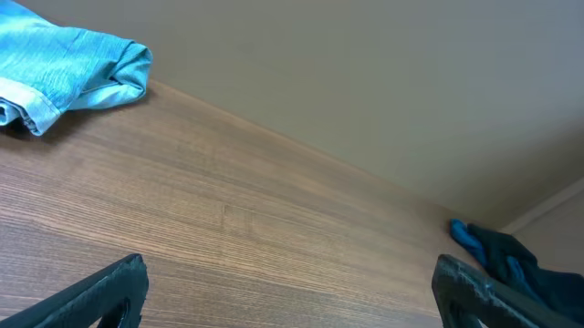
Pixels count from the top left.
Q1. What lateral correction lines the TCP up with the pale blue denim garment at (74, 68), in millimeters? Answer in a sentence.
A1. The side offset from the fingertips to the pale blue denim garment at (74, 68) works out to 260 mm to the left.

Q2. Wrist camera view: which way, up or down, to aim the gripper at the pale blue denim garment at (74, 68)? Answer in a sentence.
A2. Aiming the end effector at the pale blue denim garment at (74, 68) requires, in the camera image, a move up.

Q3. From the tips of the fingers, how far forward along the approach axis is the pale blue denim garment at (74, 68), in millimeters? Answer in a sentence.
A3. Along where the gripper points, the separation between its tips and the pale blue denim garment at (74, 68) is 292 mm.

